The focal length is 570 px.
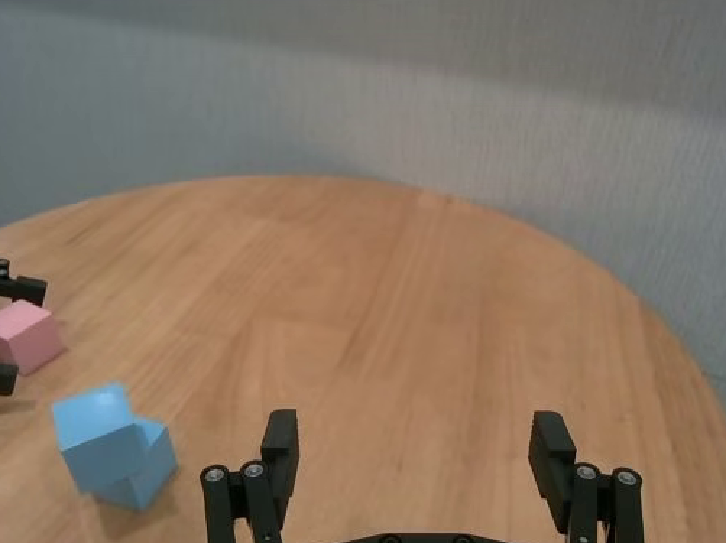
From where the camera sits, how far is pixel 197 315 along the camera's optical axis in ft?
1.34

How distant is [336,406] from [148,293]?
18.5cm

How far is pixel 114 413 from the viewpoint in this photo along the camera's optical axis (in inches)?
9.85

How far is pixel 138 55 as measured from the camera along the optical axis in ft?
2.29

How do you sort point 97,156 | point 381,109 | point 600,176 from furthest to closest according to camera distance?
1. point 97,156
2. point 381,109
3. point 600,176

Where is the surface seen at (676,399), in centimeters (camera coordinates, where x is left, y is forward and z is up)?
(-18.9, 33.7, -7.7)

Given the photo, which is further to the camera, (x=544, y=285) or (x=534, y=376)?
(x=544, y=285)

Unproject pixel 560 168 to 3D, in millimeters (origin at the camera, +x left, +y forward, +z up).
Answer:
(-177, 505, 92)

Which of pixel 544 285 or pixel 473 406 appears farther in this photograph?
pixel 544 285

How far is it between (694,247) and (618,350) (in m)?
0.17

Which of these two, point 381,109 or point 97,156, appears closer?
point 381,109

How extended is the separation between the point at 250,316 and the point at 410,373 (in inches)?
4.86

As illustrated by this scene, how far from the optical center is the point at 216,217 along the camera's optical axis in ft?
1.75

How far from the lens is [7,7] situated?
77.2cm

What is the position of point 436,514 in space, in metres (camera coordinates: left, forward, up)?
(-0.036, 0.275, -0.118)

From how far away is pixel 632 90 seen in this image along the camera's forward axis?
1.458ft

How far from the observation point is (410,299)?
0.42 m

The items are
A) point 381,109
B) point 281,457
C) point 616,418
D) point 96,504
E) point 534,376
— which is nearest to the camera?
point 281,457

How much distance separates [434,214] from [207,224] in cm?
21.0

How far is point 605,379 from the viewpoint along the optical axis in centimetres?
35.3

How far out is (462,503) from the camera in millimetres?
280

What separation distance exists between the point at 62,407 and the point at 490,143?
16.24 inches

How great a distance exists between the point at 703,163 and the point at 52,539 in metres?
0.50
